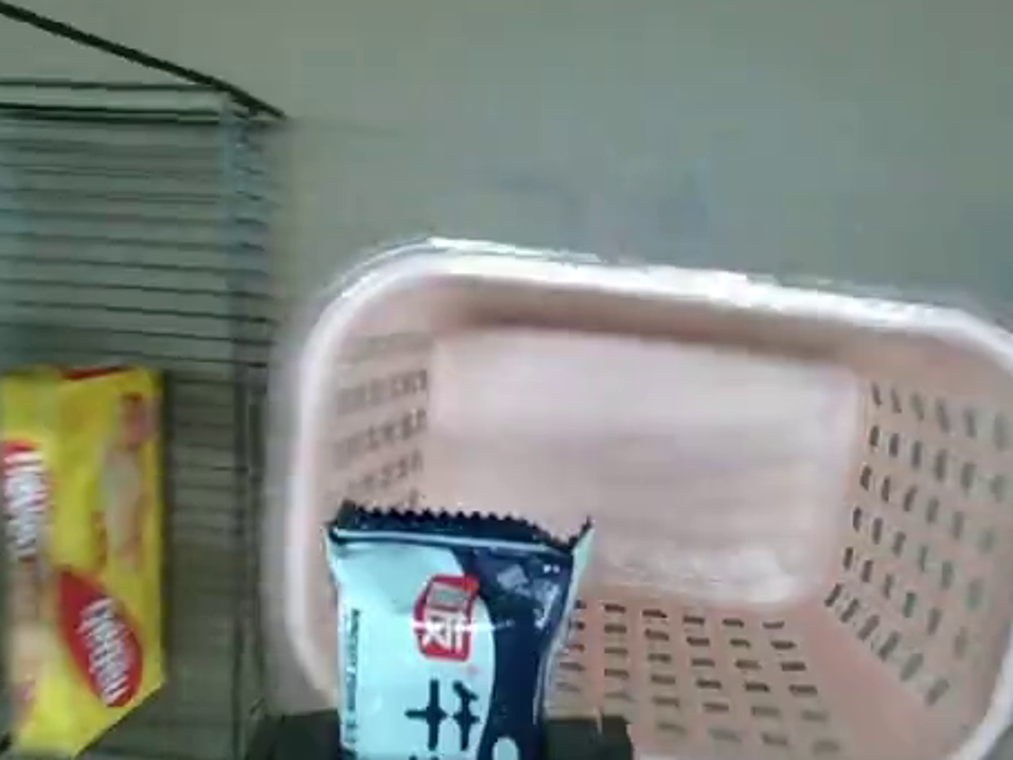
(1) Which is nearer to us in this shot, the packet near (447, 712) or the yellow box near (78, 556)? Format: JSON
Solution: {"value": "packet"}
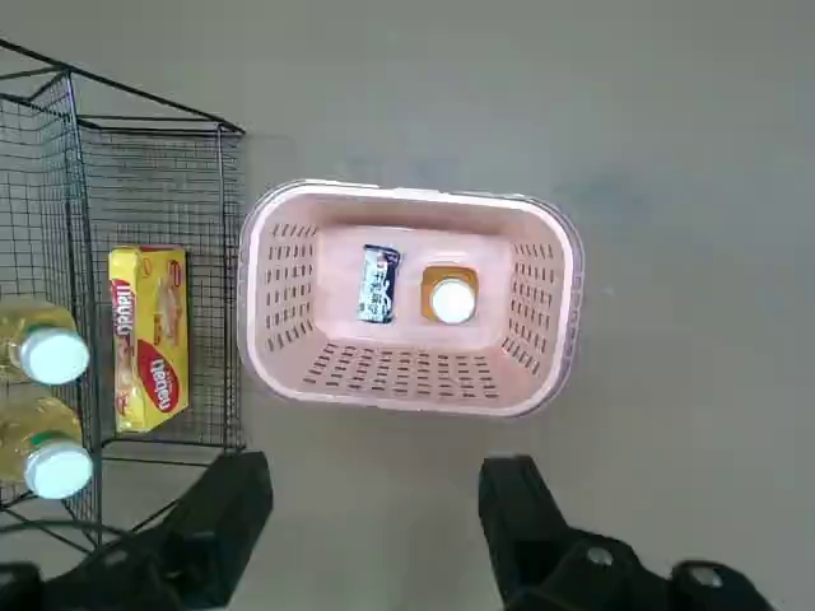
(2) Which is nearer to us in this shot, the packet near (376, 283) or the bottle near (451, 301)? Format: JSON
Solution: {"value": "bottle"}
